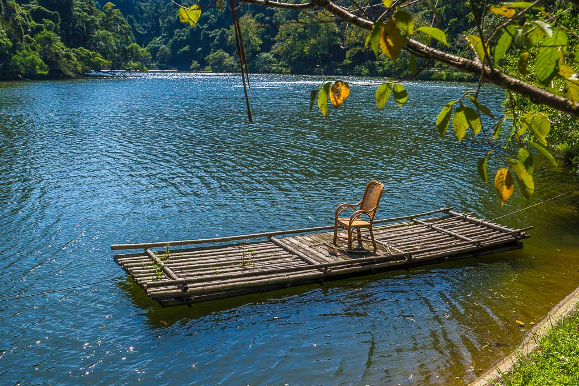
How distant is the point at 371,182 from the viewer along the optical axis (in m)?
11.5

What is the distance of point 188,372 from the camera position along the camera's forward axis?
8.14m

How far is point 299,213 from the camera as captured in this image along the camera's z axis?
16.3m

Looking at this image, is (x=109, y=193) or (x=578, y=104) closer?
(x=578, y=104)

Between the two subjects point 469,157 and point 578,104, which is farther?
point 469,157

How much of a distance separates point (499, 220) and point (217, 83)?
6804cm

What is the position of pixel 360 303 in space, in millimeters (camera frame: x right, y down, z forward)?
(1398, 2162, 10189)

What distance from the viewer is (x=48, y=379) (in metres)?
8.07

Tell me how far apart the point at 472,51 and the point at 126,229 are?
1377 centimetres

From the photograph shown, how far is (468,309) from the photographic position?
32.1 ft

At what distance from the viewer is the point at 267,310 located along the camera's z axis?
393 inches

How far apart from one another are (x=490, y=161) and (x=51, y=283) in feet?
63.5

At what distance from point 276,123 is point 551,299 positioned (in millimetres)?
27042

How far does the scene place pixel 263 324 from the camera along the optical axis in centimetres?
950

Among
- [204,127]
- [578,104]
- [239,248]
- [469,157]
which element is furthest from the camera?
[204,127]

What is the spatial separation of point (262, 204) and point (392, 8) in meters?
15.3

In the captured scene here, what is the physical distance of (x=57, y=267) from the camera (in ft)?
40.6

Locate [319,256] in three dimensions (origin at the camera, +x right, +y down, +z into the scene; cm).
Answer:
(64, 138, 1129)

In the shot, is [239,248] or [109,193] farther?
[109,193]

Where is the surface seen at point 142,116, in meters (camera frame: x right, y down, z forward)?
(-11.00, -5.76, 39.75)

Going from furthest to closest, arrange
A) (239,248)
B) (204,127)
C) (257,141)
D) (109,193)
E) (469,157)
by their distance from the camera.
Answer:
(204,127) > (257,141) > (469,157) > (109,193) > (239,248)

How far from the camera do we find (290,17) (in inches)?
3011

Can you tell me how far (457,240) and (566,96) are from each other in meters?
10.8
